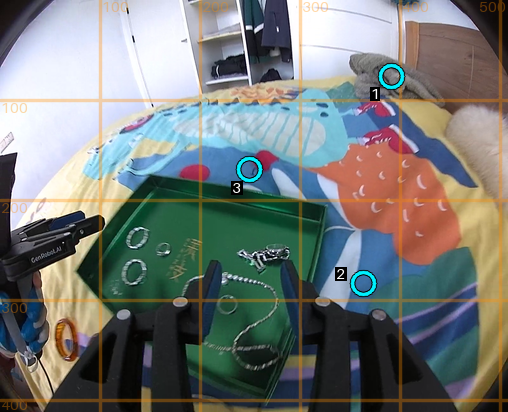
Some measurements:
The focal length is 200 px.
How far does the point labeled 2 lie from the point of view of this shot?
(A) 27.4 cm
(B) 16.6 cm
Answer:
B
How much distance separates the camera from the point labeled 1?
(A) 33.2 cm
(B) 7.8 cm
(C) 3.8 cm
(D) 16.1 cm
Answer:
A
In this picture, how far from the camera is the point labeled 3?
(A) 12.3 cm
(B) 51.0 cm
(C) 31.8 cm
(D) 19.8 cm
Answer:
C
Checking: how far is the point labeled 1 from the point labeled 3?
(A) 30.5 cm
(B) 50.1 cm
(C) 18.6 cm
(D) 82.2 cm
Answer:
B
